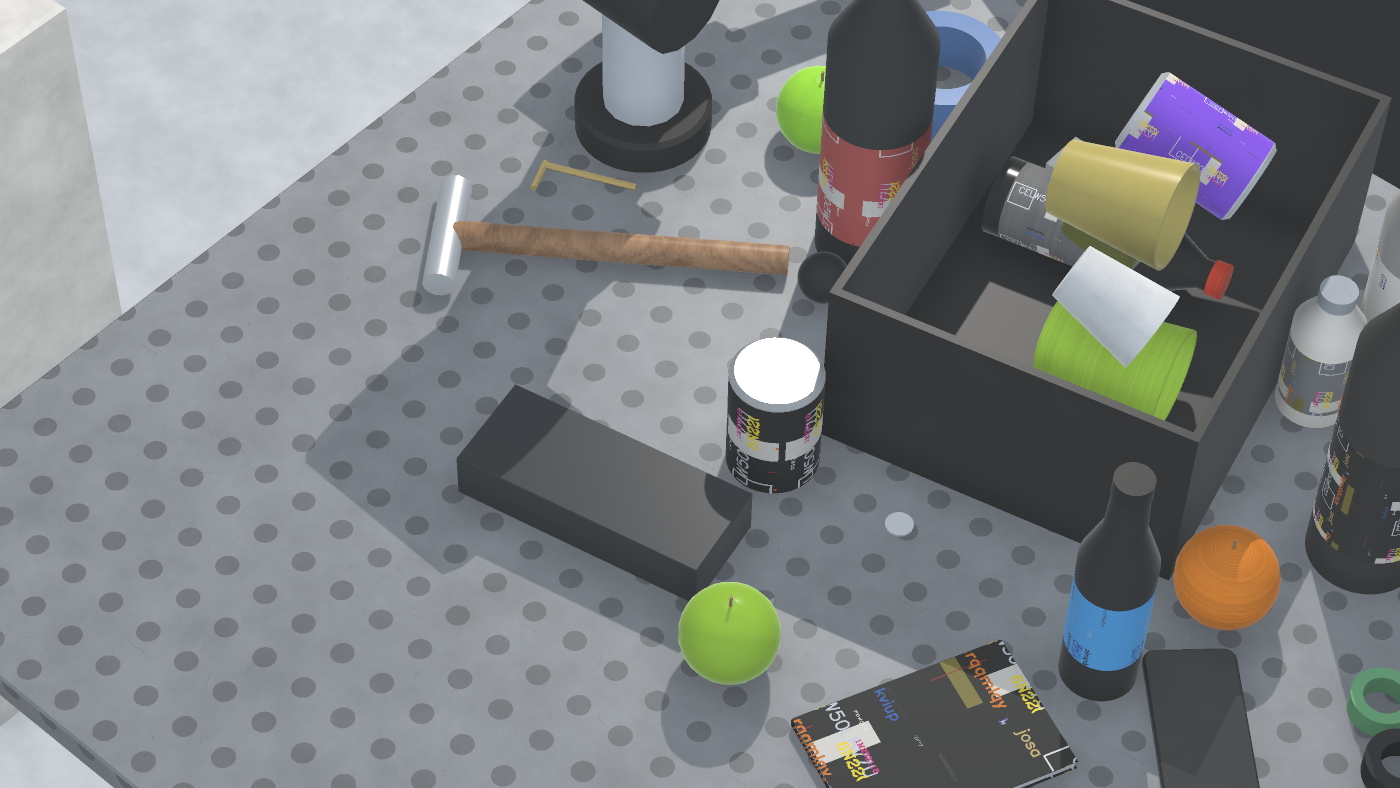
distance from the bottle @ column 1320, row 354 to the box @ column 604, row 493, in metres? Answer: 0.57
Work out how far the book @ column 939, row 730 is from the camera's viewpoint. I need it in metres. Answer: 2.40
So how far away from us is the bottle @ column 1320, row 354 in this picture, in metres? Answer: 2.53
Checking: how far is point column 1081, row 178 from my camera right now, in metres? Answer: 2.53
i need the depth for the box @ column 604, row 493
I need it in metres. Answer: 2.49
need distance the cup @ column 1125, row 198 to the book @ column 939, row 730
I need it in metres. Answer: 0.44
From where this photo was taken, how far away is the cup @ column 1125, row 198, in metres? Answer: 2.51
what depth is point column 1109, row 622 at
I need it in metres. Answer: 2.35
